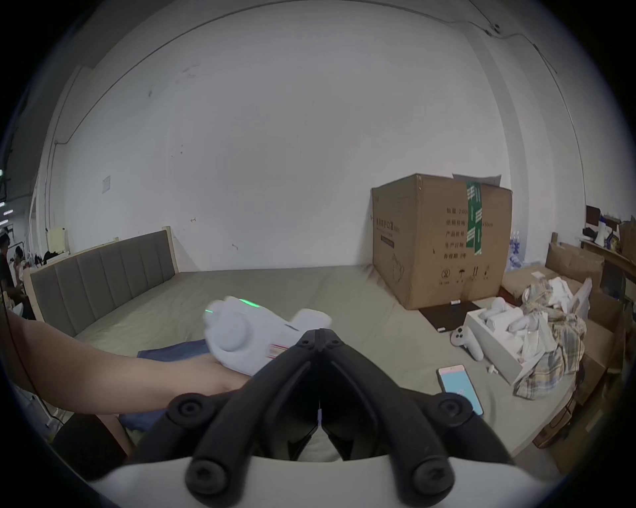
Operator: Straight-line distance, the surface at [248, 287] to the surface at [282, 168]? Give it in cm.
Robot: roughly 75.4cm
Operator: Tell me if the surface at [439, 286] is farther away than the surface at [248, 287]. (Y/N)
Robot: N
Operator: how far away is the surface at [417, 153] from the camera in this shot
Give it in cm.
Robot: roughly 103.8cm
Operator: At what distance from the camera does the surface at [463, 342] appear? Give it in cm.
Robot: roughly 38.9cm
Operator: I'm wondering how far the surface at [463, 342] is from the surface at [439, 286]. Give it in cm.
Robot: roughly 26.4cm
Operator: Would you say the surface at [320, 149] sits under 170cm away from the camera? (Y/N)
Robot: Y
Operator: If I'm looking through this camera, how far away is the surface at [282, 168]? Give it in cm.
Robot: roughly 110.0cm
